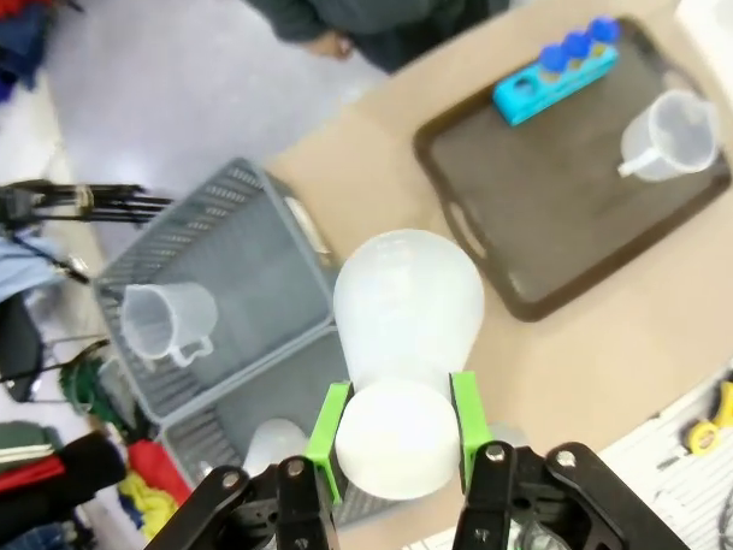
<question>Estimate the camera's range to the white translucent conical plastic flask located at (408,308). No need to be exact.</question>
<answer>0.17 metres</answer>
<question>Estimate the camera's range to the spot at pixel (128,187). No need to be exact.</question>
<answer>1.54 metres</answer>
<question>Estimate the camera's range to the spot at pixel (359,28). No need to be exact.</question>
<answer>0.61 metres</answer>
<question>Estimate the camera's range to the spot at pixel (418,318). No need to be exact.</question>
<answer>0.17 metres</answer>
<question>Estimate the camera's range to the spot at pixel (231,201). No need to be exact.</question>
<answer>0.58 metres</answer>
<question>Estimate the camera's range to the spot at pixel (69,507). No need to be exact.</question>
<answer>1.03 metres</answer>
